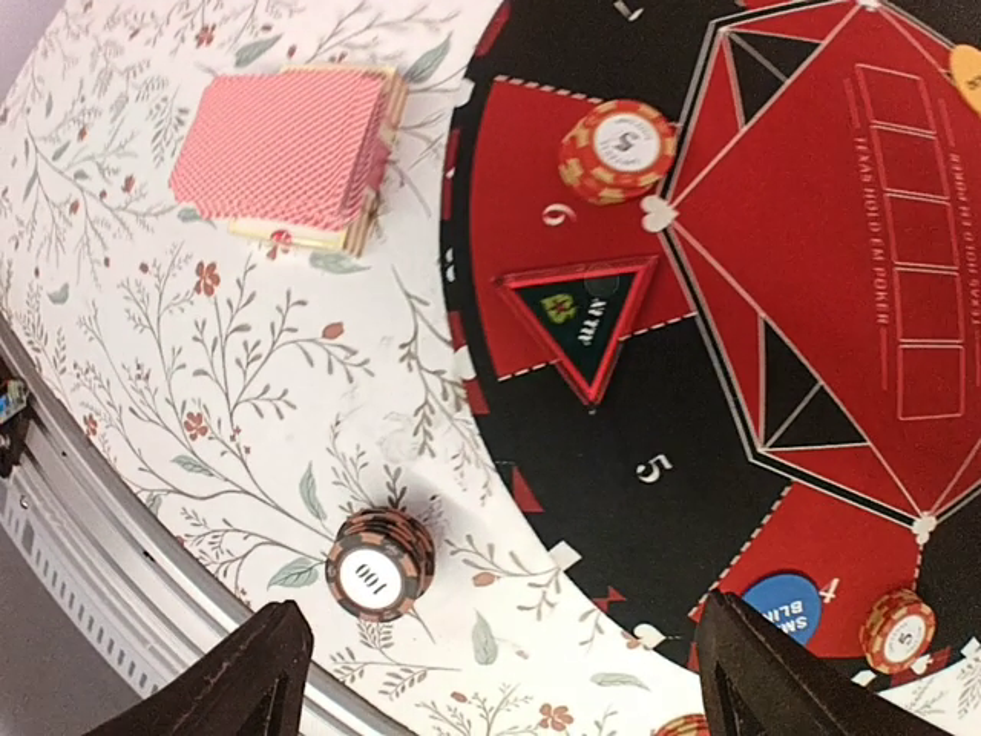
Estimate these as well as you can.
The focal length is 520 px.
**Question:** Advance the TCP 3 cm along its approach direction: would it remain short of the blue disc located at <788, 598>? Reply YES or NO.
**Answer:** YES.

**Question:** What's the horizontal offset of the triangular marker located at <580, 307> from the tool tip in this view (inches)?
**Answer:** That's 1.4 in to the right.

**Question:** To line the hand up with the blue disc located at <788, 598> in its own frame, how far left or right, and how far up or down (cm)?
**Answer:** Move 13.6 cm to the right and 9.6 cm down.

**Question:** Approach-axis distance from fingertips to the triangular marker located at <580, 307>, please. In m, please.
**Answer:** I'd say 0.140 m.

